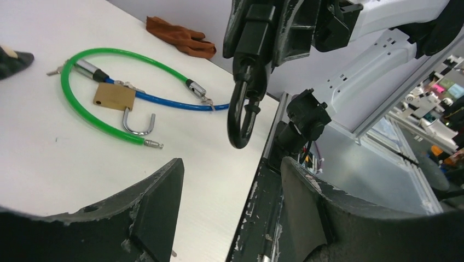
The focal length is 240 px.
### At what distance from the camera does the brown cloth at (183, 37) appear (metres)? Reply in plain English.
Relative to the camera, the brown cloth at (183, 37) sits at a depth of 0.724 metres.

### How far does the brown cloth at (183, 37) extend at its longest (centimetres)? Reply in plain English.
Judging from the image, the brown cloth at (183, 37) is about 22.5 centimetres long.

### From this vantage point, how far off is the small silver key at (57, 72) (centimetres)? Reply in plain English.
In this image, the depth of the small silver key at (57, 72) is roughly 44.2 centimetres.

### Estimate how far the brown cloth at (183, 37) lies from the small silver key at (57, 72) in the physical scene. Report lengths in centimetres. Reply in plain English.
As the crow flies, the small silver key at (57, 72) to the brown cloth at (183, 37) is 37.6 centimetres.

